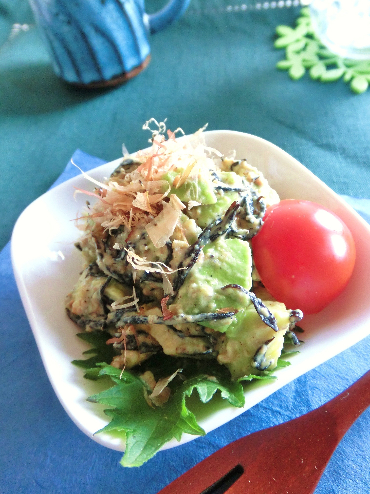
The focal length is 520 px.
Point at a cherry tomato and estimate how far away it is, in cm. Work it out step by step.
Position in the image: (304, 254)
Edge pixels: (286, 200), (320, 309)
Apparent size = sqrt((320 - 286)^2 + (309 - 200)^2) = 114 px
True size: about 3.1 cm
Depth = focal length * true size / apparent size = 520 * 3.1 / 114 = 14.1 cm
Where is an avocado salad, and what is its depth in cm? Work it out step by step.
Position in the image: (174, 289)
Edge pixels: (147, 459), (181, 131)
Apparent size = sqrt((181 - 147)^2 + (459 - 131)^2) = 330 px
True size: about 8.7 cm
Depth = focal length * true size / apparent size = 520 * 8.7 / 330 = 13.7 cm
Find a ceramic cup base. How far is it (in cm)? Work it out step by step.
Position in the image: (116, 78)
Edge pixels: (72, 85), (149, 60)
Apparent size = sqrt((149 - 72)^2 + (85 - 60)^2) = 81 px
True size: about 4.3 cm
Depth = focal length * true size / apparent size = 520 * 4.3 / 81 = 27.6 cm
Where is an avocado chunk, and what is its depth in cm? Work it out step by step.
Position in the image: (216, 277)
Edge pixels: (193, 313), (244, 242)
Apparent size = sqrt((244 - 193)^2 + (313 - 242)^2) = 87 px
True size: about 2.2 cm
Depth = focal length * true size / apparent size = 520 * 2.2 / 87 = 13.1 cm
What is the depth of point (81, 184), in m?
0.180
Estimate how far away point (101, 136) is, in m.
0.253
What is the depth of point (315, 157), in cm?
22.1
